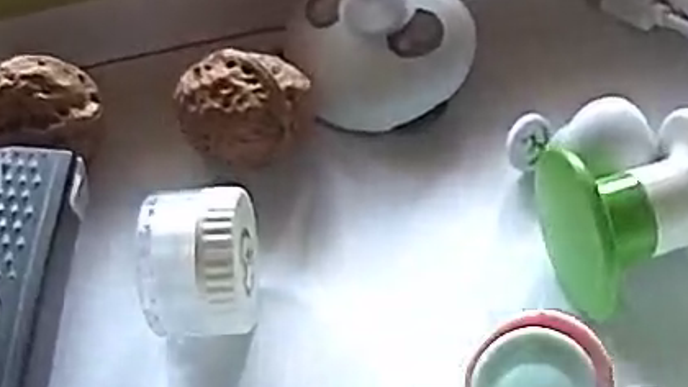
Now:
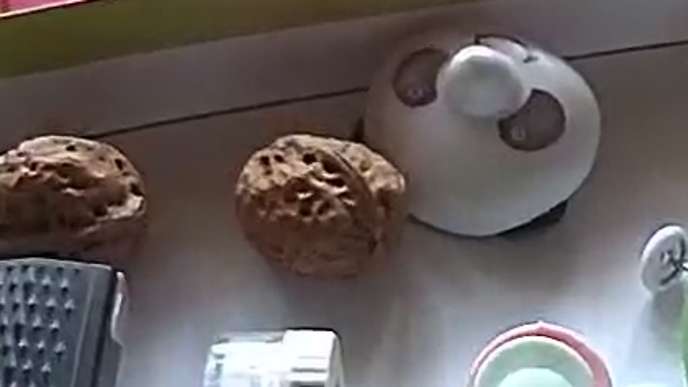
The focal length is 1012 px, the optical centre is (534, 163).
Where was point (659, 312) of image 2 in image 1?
[523, 186]
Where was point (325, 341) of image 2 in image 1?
[234, 193]
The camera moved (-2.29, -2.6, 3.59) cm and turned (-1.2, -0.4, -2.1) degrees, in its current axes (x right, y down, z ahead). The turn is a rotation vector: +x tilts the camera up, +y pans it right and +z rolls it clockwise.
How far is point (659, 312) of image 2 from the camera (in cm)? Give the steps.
Match in image 1: (523, 186)
Lens distortion: small
Corrected for the turn = (523, 186) rotated by (1.2, 0.4, 2.1) degrees = (530, 165)
Shift in y = 165 − 312 = -147 px
Pixels from centre = 165 − 163 = 2 px
Depth = (focal length × move down − pixels from centre × move ahead) / shift = (1012 × (-2.6) − 2 × 3.59) / (-147) = (-2631.2 − 7.18) / (-147) = -2638.38 / (-147) = 17.9 cm
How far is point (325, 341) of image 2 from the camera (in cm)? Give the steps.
Match in image 1: (234, 193)
Lens distortion: too large to triangulate
Estimated depth ≈ 14.3 cm
